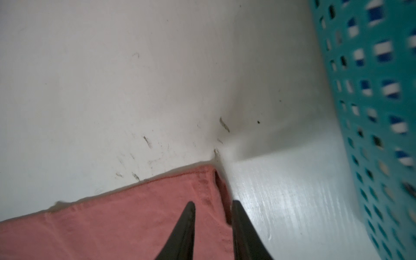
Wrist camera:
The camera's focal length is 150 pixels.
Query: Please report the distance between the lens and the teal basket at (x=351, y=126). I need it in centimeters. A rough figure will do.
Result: 8 cm
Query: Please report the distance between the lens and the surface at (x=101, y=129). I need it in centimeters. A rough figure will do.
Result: 14 cm
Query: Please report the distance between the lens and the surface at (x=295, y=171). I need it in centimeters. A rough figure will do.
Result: 11 cm
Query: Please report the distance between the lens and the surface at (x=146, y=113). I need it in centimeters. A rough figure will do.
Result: 12 cm
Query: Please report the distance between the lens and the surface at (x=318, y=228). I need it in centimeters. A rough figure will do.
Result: 12 cm
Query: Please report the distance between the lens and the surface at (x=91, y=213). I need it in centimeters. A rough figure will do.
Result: 15 cm
